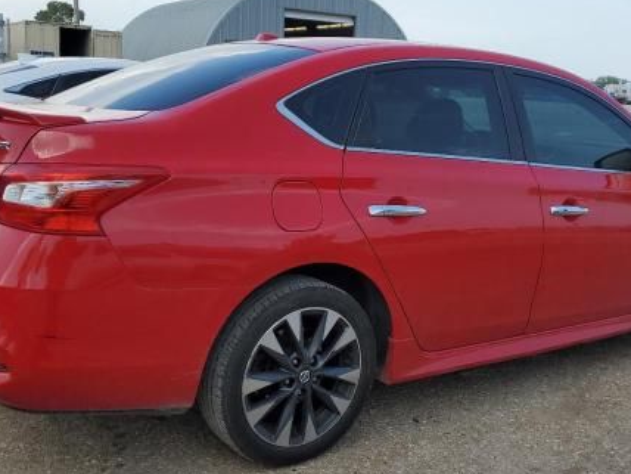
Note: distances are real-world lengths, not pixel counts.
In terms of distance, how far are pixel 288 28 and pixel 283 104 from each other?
27291mm

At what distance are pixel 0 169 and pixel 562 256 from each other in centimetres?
231

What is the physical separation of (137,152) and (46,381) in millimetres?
751

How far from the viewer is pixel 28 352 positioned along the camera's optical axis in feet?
8.15

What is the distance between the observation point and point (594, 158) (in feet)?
12.5

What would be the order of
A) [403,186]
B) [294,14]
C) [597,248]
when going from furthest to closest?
1. [294,14]
2. [597,248]
3. [403,186]

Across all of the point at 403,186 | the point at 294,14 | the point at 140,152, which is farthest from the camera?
the point at 294,14

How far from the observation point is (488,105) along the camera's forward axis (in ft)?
11.4

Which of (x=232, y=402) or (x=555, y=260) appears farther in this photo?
(x=555, y=260)

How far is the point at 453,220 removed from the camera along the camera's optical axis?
316cm

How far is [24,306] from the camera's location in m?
2.45

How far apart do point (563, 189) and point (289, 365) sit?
1.51 m

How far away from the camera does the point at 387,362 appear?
3194mm

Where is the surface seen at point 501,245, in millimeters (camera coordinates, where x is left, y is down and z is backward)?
(-767, 36, -3321)

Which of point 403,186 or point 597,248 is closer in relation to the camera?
point 403,186

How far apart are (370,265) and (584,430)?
4.05 ft

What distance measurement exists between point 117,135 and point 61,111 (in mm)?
322

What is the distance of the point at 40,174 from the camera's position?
2486 millimetres

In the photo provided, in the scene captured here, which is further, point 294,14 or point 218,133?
point 294,14

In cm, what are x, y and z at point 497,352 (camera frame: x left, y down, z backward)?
(-79, 50, -349)

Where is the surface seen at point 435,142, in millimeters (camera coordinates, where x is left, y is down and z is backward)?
(-481, -377, -3242)

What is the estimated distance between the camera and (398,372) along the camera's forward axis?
10.6 feet

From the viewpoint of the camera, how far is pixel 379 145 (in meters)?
3.07
